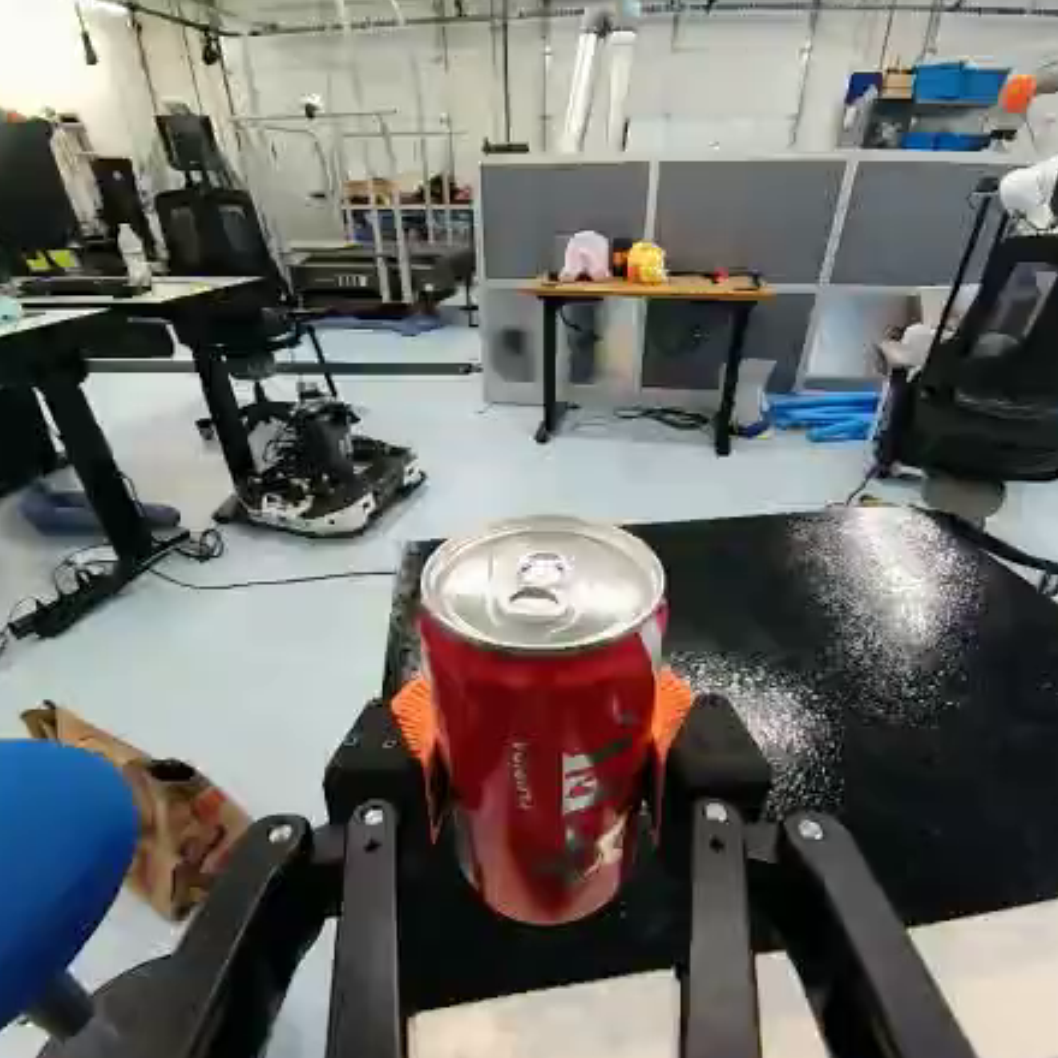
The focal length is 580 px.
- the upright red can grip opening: 49 mm
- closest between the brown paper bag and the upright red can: the upright red can
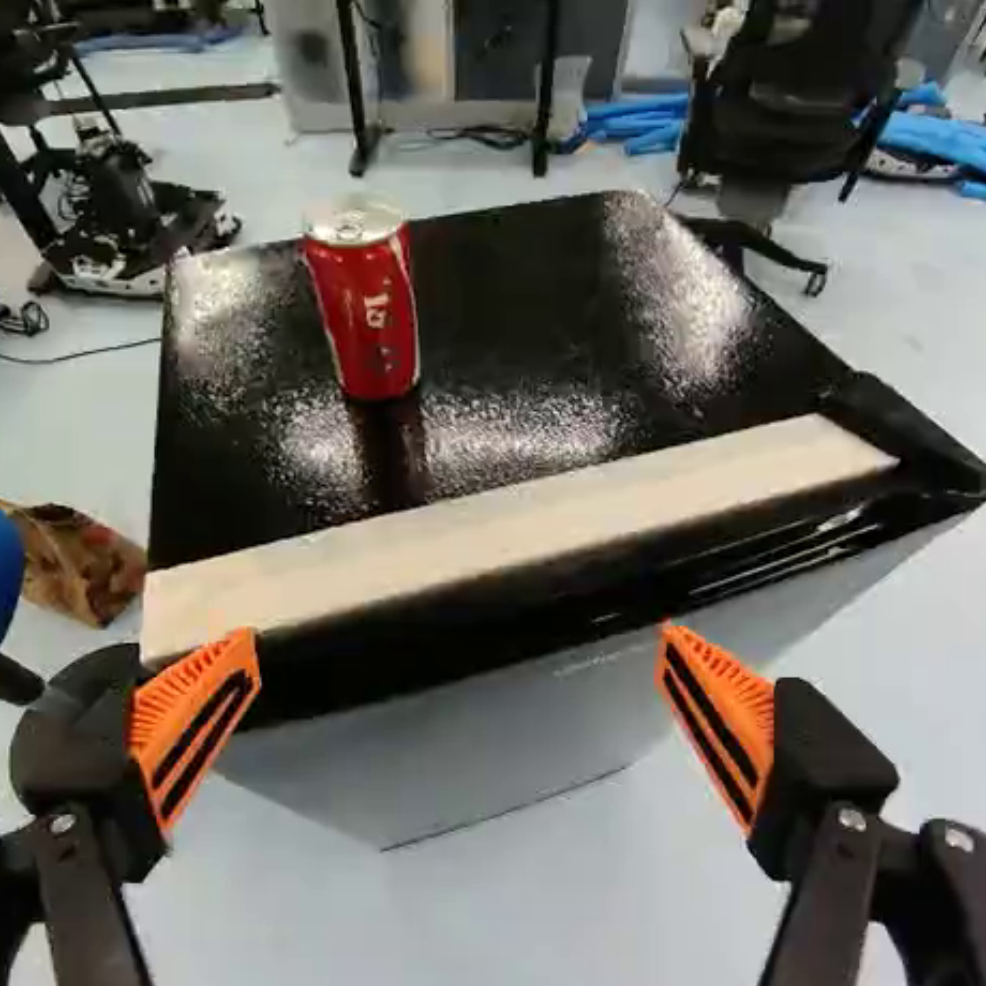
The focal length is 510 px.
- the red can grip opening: 56 mm
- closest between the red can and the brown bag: the red can
